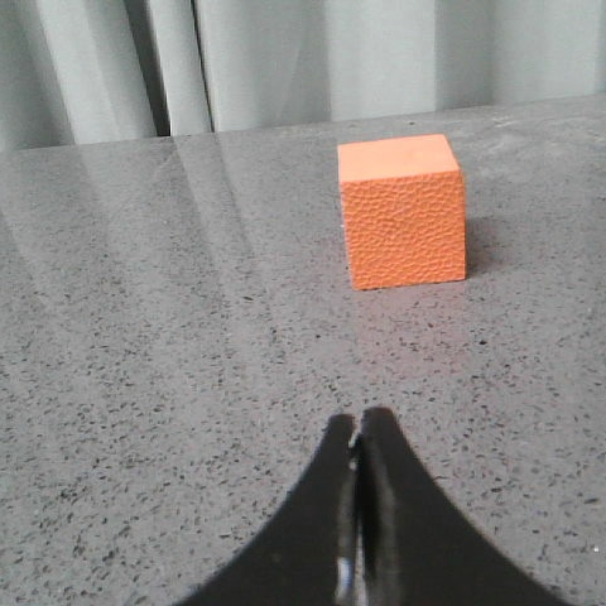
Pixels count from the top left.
[request] Would you mind estimating how wide the pebbled orange cube is? (in centimeters)
[reply] That'd be about 5.9 centimetres.
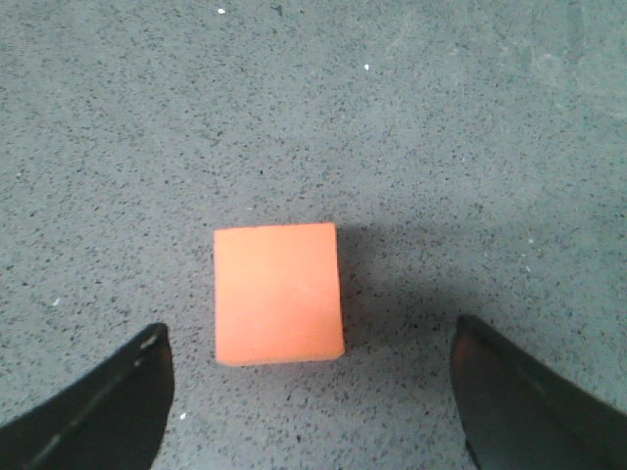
[request] Would you mind estimating how wide the lone cube is? (in centimeters)
[reply] That'd be about 5.8 centimetres.
